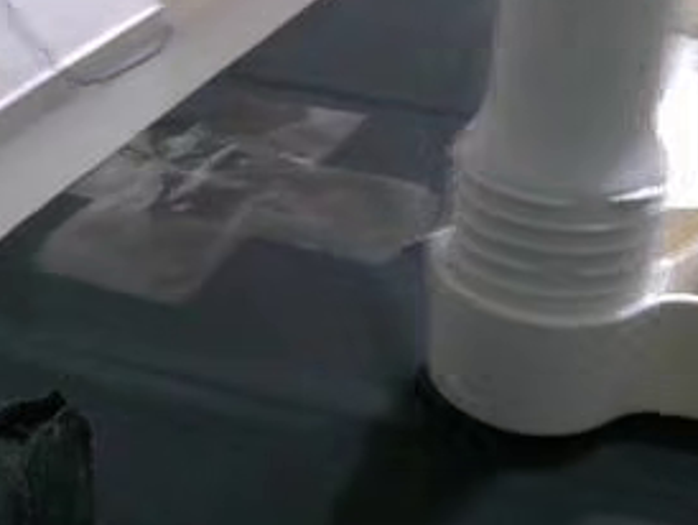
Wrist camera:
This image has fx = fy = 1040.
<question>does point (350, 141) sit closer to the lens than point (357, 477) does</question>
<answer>Nope.</answer>
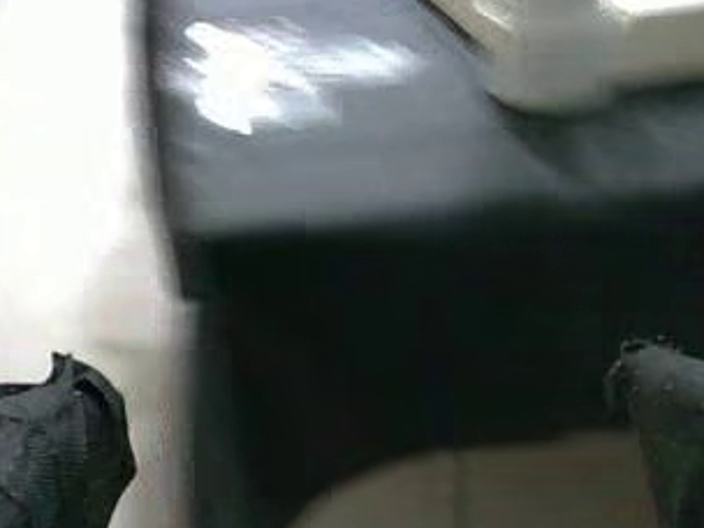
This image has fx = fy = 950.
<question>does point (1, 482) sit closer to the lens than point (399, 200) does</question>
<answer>Yep.</answer>
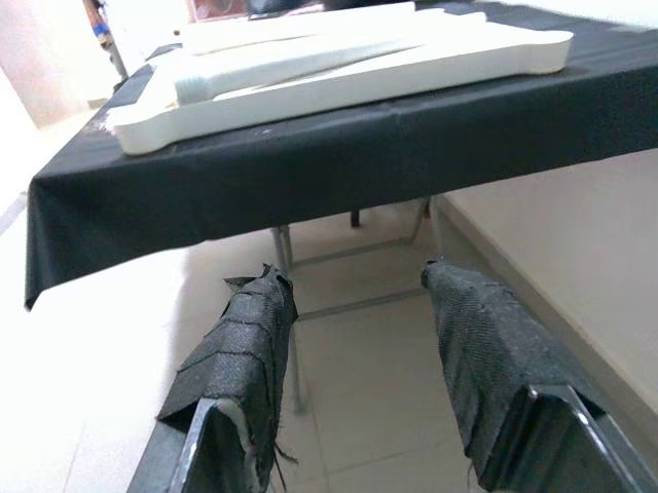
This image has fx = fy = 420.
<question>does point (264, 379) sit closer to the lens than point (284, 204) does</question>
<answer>Yep.</answer>
